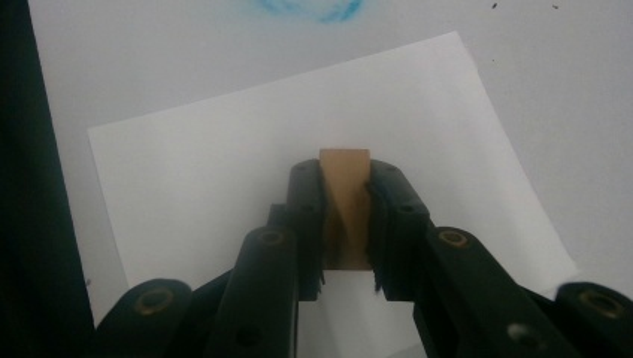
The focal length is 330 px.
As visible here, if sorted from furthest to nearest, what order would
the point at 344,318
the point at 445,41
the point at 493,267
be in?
the point at 445,41
the point at 344,318
the point at 493,267

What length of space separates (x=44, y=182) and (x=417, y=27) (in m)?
0.151

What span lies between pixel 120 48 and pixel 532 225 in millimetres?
169

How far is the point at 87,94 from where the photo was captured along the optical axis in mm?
116

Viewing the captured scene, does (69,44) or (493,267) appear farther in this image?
(69,44)

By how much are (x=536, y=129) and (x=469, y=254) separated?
9.4 cm

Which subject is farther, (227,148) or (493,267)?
(227,148)

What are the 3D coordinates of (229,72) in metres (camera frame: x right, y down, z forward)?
(-0.033, -0.040, 0.123)

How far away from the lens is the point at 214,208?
112 mm

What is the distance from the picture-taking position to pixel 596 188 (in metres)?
0.128

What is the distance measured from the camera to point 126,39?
12.1 cm

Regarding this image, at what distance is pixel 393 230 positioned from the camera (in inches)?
2.99

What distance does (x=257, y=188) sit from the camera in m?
0.115

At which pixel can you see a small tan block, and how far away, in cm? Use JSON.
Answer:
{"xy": [344, 202], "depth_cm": 9.3}

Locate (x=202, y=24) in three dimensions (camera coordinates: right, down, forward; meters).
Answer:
(-0.044, -0.060, 0.126)

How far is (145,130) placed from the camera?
11.5cm

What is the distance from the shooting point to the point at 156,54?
121 millimetres

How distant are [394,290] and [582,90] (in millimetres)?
128
